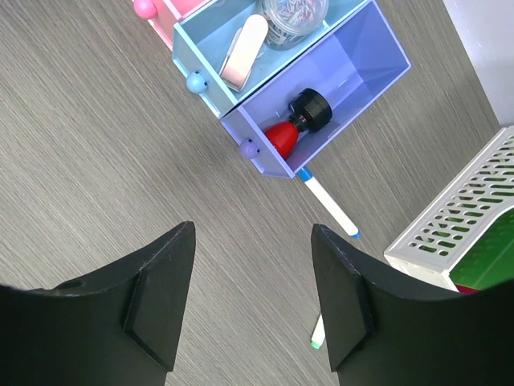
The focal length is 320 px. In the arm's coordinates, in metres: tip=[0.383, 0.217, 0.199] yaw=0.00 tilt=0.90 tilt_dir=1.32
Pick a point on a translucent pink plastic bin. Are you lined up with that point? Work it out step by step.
Translucent pink plastic bin: pixel (161, 14)
Where the gripper would land if it went straight down: (202, 208)
Gap right in the image: about -0.042 m
Gap up in the image: about 0.162 m
Image right, in the arm's axes = (cos(yaw), sin(yaw)) = (cos(0.00), sin(0.00)) = (1.000, 0.000)
Image up, in the arm's axes = (-sin(yaw), cos(yaw)) = (0.000, 1.000)
Move = gap right * image right + gap up * image up = -0.042 * (1.000, 0.000) + 0.162 * (0.000, 1.000) = (-0.042, 0.162) m
New position = tip + move = (0.383, 0.217) + (-0.042, 0.162) = (0.341, 0.379) m
Distance to move = sqrt((-0.042)^2 + 0.162^2) = 0.167 m
Lined up (within 0.02 m)? 0.167 >= 0.02, so no
